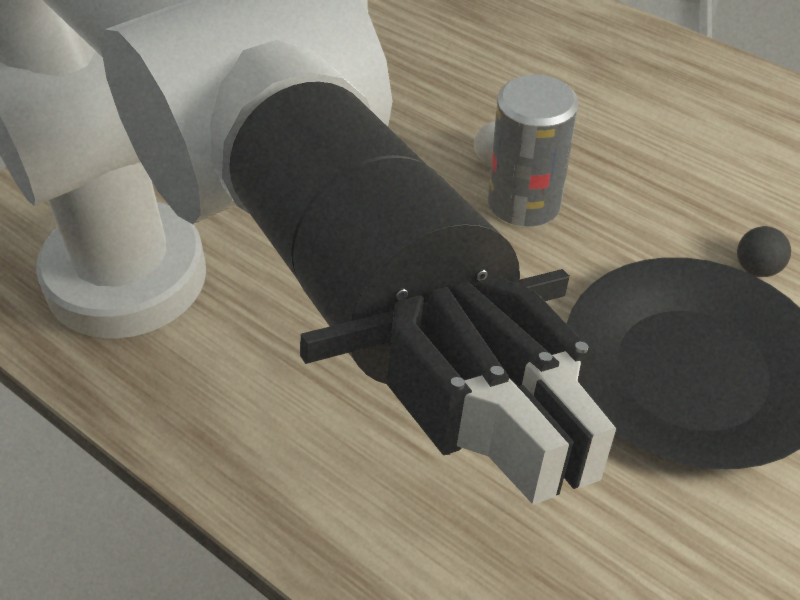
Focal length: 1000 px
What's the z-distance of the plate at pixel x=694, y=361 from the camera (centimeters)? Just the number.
78.6

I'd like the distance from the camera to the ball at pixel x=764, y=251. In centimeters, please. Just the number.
82.0

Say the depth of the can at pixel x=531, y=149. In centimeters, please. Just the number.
81.7

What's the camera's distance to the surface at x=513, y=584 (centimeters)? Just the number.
66.8

